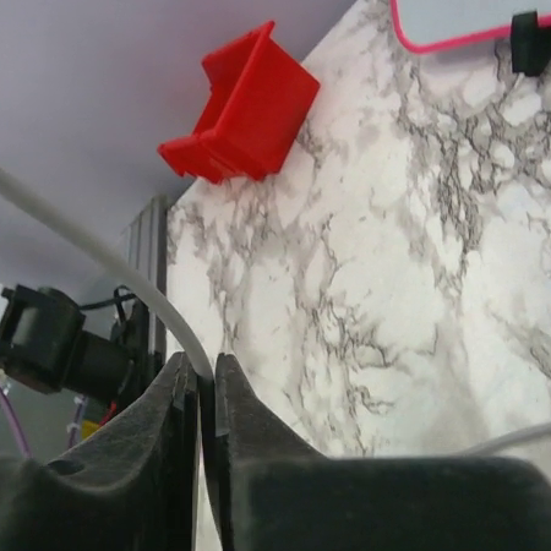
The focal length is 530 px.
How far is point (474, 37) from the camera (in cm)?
33.0
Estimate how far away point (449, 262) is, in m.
0.303
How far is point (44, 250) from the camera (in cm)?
80.7
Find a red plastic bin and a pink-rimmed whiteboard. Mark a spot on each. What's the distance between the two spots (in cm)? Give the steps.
Red plastic bin: at (236, 146), depth ~ 47.8 cm
Pink-rimmed whiteboard: at (438, 25), depth ~ 35.0 cm
Difference across the image ~ 13.9 cm
Depth difference = 47.8 - 35.0 = 12.8 cm
Distance = sqrt(difference across the image**2 + depth difference**2) = sqrt(13.9**2 + 12.8**2) = 18.9 cm
